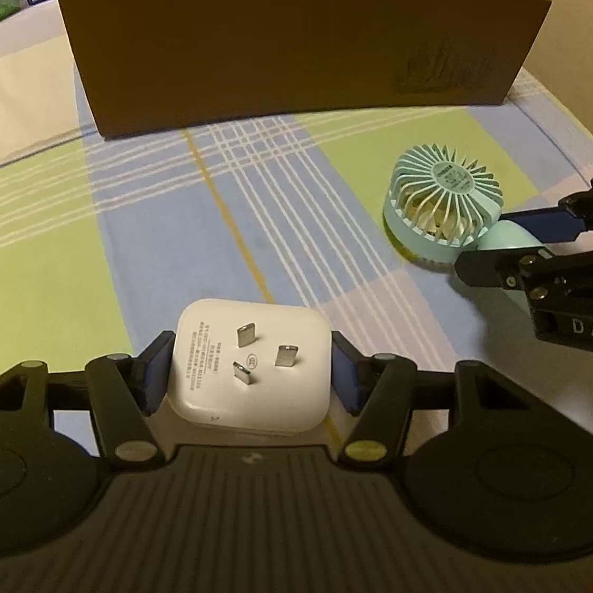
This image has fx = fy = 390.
**Question:** How wide is the white plug adapter where the fingers would close on it (inches)? A rough figure will do.
**Answer:** 2

**Question:** What's the 3D distance the white plug adapter at [236, 373] to the brown cardboard box at [181, 38] (inches)? A rough figure will do.
**Answer:** 7

**Question:** Which one is deeper in the image, the brown cardboard box or the white plug adapter?
**Answer:** brown cardboard box

